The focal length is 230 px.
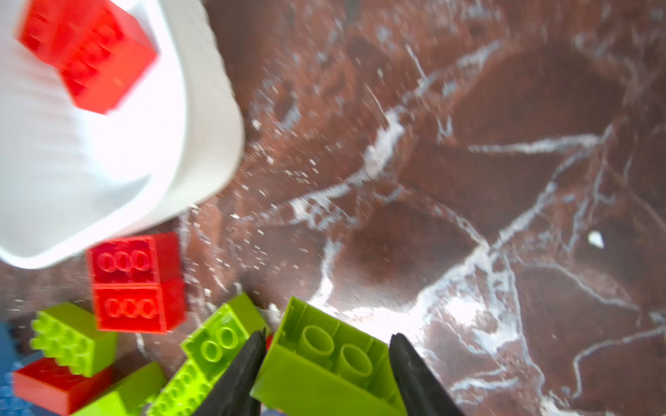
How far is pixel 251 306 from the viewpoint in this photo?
16.1 cm

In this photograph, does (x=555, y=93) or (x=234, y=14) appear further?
(x=234, y=14)

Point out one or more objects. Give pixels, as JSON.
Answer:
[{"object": "lime lego", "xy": [325, 375]}]

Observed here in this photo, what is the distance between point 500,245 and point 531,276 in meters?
0.021

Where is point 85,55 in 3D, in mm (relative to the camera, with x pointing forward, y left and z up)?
(158, 161, 97)

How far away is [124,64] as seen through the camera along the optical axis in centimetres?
15.8

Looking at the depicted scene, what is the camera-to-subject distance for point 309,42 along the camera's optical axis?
0.146 m

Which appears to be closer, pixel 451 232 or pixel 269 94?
pixel 451 232

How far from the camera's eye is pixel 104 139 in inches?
7.39

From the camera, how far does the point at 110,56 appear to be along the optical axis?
156mm

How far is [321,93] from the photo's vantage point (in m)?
0.146

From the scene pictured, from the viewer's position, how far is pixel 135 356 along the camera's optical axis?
202mm

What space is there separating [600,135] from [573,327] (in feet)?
0.300

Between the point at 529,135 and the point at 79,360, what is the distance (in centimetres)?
34.7

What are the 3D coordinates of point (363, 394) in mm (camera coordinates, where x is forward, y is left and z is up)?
(73, -12, -54)

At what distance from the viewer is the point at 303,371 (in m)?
0.073

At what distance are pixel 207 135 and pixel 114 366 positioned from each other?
0.759 feet

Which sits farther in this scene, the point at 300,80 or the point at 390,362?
the point at 300,80
